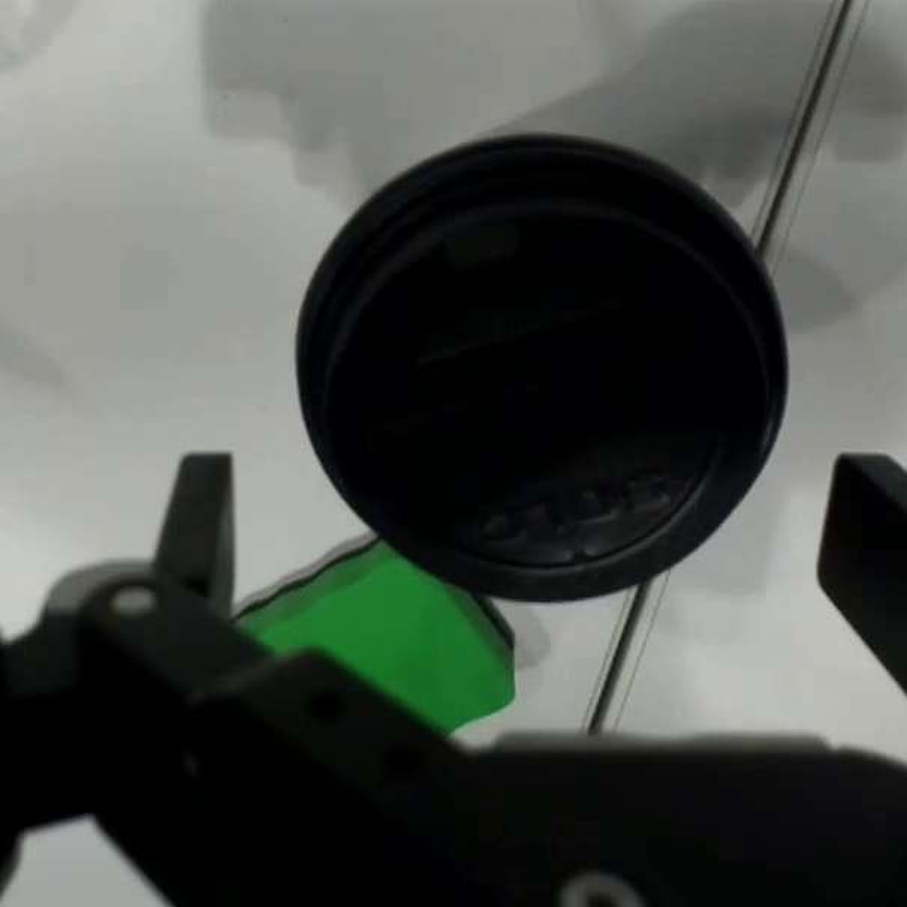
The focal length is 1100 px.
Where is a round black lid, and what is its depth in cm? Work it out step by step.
Location: (541, 322)
Edge pixels: (298, 368), (785, 368)
Apparent size = 785 - 298 = 487 px
True size ≈ 7.4 cm
Distance from the camera = focal length * true size / apparent size = 1100 * 7.4 / 487 = 16.7 cm
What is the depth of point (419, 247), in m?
0.162
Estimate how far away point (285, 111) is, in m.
0.260
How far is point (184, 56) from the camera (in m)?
0.258
